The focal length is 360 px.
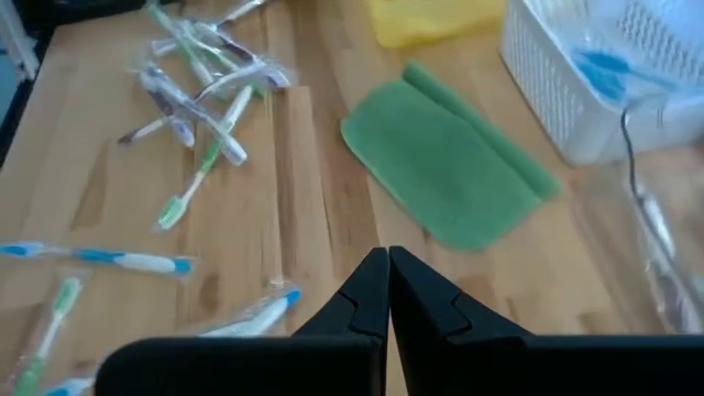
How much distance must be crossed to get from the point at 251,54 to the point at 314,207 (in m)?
0.218

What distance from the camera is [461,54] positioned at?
40.4cm

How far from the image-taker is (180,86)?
0.425 m

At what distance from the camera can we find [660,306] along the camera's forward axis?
26.0 centimetres

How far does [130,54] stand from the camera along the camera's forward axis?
46.4 cm

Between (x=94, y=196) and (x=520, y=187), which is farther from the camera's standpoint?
(x=94, y=196)

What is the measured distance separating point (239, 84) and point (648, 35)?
16.92 inches

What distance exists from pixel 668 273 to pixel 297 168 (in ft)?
1.042

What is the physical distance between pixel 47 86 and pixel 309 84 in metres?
0.347

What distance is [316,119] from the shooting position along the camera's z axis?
1.253 ft

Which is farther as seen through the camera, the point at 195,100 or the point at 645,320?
the point at 195,100

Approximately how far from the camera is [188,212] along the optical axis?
0.343 metres

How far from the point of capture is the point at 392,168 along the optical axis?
33.9cm

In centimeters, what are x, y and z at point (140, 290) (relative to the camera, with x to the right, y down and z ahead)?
(-19.2, 8.2, 31.0)

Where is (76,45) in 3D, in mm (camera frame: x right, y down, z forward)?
(-390, -209, 486)

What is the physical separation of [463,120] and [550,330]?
7.59 inches

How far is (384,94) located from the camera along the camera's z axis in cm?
37.8

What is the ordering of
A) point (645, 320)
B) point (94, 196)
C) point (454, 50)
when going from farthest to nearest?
point (454, 50) → point (94, 196) → point (645, 320)

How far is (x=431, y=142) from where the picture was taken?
341mm

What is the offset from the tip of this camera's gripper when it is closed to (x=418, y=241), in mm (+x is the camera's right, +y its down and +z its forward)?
(41, 19, 198)

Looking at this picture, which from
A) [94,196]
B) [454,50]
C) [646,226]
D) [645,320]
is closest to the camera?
[645,320]

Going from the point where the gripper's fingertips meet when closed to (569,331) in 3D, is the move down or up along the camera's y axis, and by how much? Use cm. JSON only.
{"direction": "down", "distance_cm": 8.1}

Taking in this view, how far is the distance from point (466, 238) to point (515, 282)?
0.165 feet

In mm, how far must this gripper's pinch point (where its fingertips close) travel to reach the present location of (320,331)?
54

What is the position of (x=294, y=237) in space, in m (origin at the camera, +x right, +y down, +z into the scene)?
(-0.058, 0.036, 0.320)

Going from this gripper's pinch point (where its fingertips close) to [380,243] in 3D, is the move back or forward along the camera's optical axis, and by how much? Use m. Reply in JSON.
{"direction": "forward", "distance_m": 0.200}

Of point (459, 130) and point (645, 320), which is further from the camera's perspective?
point (459, 130)
